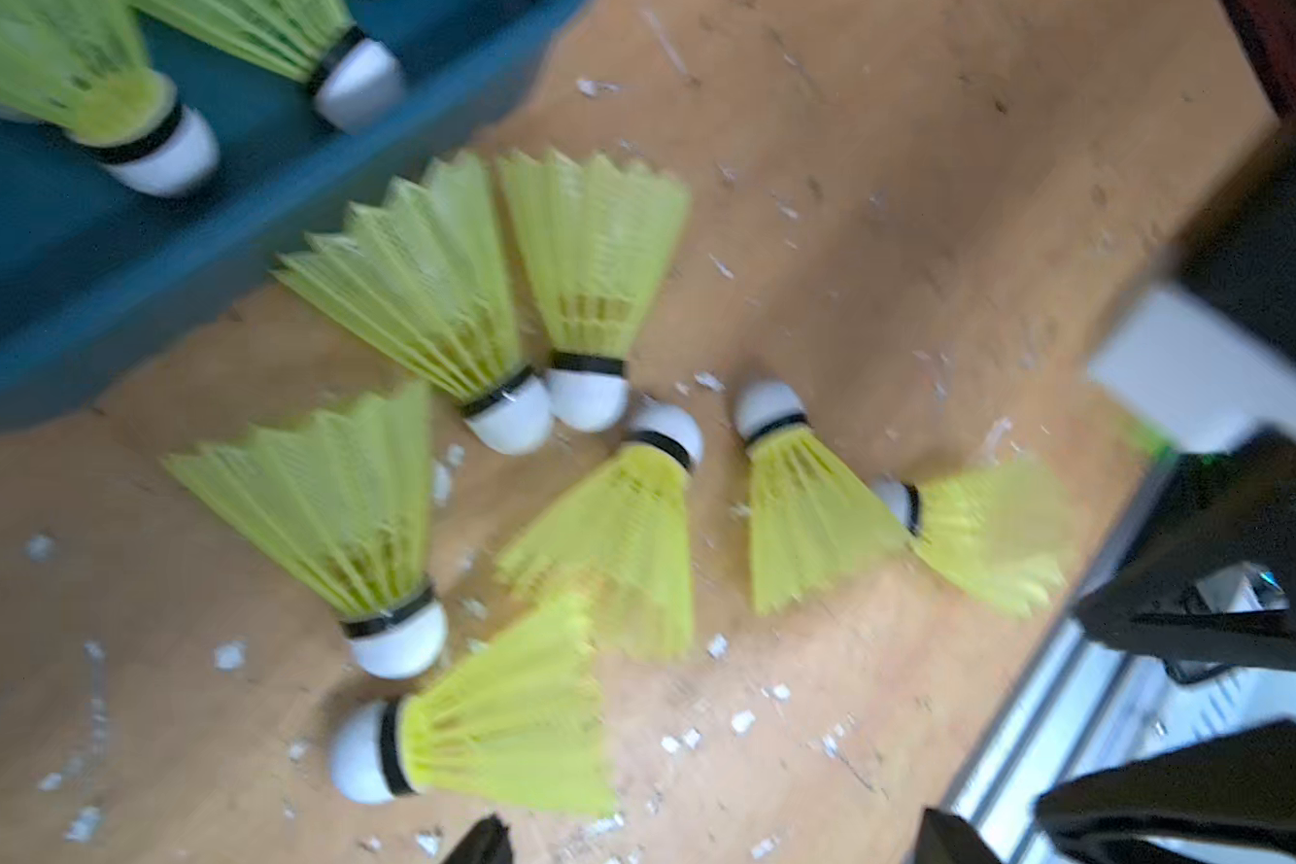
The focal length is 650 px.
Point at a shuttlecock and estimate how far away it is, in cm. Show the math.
Location: (324, 491)
Opposite edges: (295, 428), (368, 671)
Size in the image = √((368 - 295)² + (671 - 428)²) = 254 px
Real size ≈ 7.1 cm
Distance = focal length · real size / size in the image = 650 · 7.1 / 254 = 18.2 cm
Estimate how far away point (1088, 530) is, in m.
0.348
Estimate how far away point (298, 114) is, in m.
0.206
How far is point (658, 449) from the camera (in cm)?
22.2
